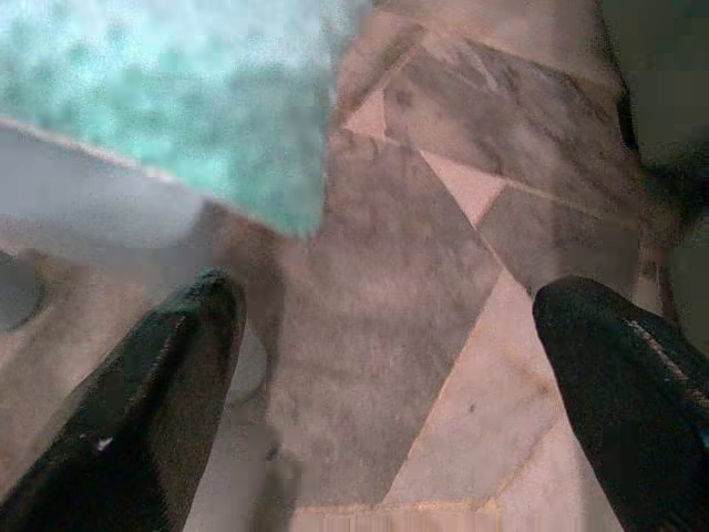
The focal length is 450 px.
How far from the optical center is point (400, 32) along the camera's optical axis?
2.805 feet

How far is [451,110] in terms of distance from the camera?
77.4 cm

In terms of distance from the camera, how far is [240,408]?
1.705ft

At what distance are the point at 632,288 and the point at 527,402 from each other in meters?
0.260

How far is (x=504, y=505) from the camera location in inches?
19.94

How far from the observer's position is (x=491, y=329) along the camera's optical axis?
0.595 metres

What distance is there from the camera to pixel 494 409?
0.551m

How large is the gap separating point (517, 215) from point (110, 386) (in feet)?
2.286

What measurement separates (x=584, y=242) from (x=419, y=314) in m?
0.302

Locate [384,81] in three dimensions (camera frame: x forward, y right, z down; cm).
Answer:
(78.8, 6.1, -32.5)

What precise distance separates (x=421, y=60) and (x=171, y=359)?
869 millimetres

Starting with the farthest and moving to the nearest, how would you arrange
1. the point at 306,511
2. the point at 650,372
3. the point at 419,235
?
the point at 419,235
the point at 306,511
the point at 650,372

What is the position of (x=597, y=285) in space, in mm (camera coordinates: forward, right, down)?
(91, 51, 4)

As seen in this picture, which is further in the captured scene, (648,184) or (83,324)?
(648,184)

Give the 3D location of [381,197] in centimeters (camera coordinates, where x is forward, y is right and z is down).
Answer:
(66.9, 4.6, -10.0)

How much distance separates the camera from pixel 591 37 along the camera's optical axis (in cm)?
90.5

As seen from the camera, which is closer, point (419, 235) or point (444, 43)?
point (419, 235)

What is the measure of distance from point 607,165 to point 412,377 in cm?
53.2

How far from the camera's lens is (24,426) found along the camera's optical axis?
1.626 feet

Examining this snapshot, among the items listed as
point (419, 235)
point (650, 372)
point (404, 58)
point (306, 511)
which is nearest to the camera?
point (650, 372)

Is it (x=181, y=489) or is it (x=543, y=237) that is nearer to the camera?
(x=181, y=489)

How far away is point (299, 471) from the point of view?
19.63 inches
